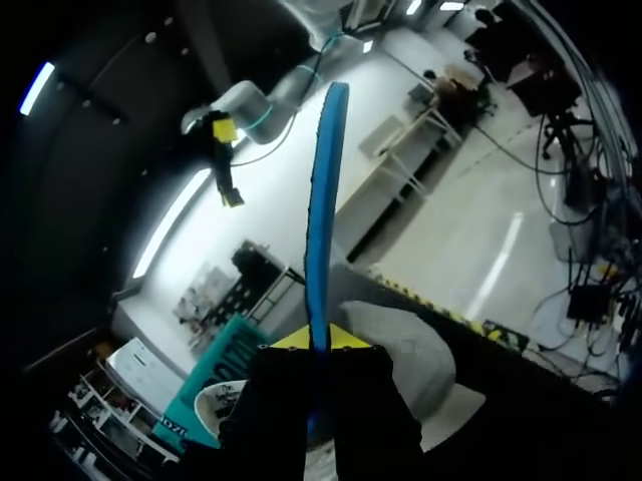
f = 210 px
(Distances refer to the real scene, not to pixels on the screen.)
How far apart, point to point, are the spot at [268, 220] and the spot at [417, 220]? The real-world distance between the spot at [268, 220] and the spot at [417, 220] is approximately 1.99 metres.
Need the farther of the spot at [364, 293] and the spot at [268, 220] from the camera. Comparing the spot at [364, 293] with the spot at [268, 220], the object at greater depth is the spot at [268, 220].
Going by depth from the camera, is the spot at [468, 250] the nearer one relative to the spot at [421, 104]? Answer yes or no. yes
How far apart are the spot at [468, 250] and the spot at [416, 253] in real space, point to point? The 3D distance between the spot at [468, 250] and the spot at [416, 253] comes to 0.64 metres.
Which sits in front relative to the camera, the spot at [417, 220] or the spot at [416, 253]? In the comparison between the spot at [417, 220] and the spot at [416, 253], the closer to the camera is the spot at [416, 253].
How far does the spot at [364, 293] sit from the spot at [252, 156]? Measured in 3D, the distance from the spot at [252, 156] to the spot at [364, 293] is 3.10 metres.
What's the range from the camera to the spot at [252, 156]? From where the picture was taken, the spot at [252, 156] is about 2.90 metres away.
